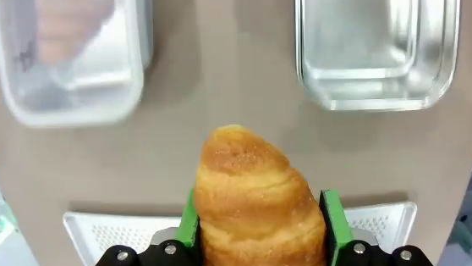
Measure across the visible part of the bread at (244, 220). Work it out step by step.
True size ≈ 4.7 cm
Endpoints: (200, 223), (322, 215)
Size in the image = √((322 − 200)² + (223 − 215)²) = 122 px
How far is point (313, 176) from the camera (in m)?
0.296
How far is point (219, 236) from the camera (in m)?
0.103
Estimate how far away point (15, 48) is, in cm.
19.0
